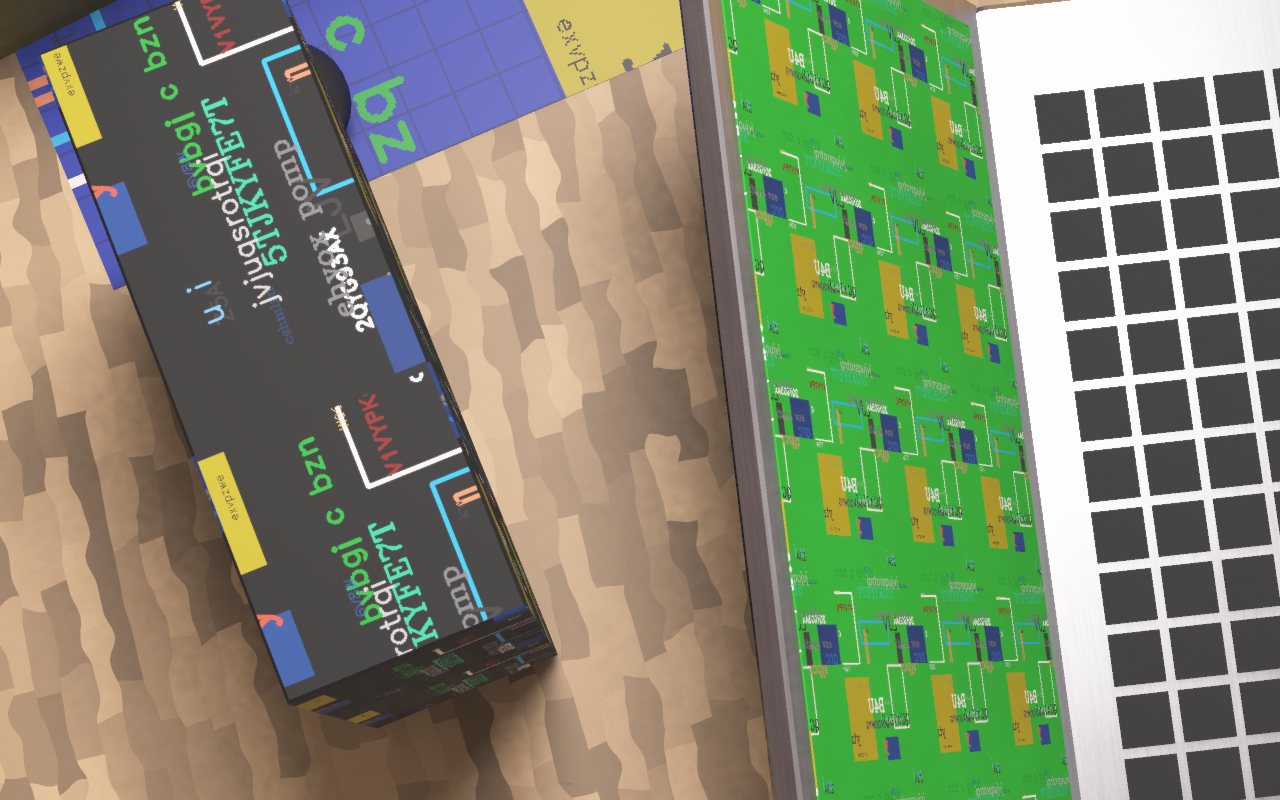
What's the depth of the spot at (168, 314) in this frame? In centimeters, please. -> 64.9
The spot at (546, 296) is how far from the camera? In centimeters, please. -> 86.6
how far between the box at (296, 360) and the spot at (744, 61)
In centimeters, please. -> 14.2
What distance separates the box at (296, 360) from the camera? In centimeters, please. -> 64.8
How far are the spot at (556, 643) and the spot at (62, 153) from each other? In centimeters, please. -> 22.3
The spot at (1090, 671) is how far from the camera? In centimeters, please. -> 83.6
Does the camera see the spot at (744, 61) from a shorter distance than the spot at (556, 643)? -> yes
